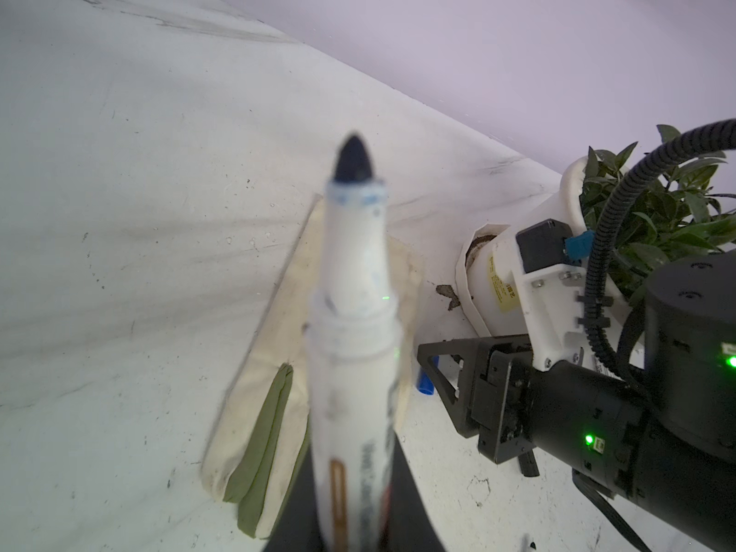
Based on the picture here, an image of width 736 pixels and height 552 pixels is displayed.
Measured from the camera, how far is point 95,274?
0.211 metres

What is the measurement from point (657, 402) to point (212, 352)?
0.849 ft

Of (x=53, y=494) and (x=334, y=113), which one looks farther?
(x=334, y=113)

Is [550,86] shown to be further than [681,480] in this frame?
Yes

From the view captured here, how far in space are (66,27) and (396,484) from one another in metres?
0.419

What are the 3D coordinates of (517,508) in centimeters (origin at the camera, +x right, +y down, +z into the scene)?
(13.4, 19.5, 28.8)

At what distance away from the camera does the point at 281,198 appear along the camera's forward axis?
295 mm

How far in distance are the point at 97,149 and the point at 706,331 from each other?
1.250 ft

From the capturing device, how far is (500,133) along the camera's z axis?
1.645 ft

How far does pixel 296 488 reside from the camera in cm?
7.1

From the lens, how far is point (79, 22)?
270 millimetres

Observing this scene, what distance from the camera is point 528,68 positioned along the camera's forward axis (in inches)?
16.49

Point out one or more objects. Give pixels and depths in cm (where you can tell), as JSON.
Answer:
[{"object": "pot", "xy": [496, 258], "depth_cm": 31.6}, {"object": "bare-tipped pen", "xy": [353, 335]}, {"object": "plant", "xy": [668, 215], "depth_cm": 21.2}]

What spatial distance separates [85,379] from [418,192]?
0.343 m

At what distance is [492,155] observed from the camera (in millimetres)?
475

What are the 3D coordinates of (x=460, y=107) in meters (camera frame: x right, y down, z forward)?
(0.137, -0.236, 0.469)

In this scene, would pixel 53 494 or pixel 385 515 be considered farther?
pixel 53 494

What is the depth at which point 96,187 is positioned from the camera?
0.755ft
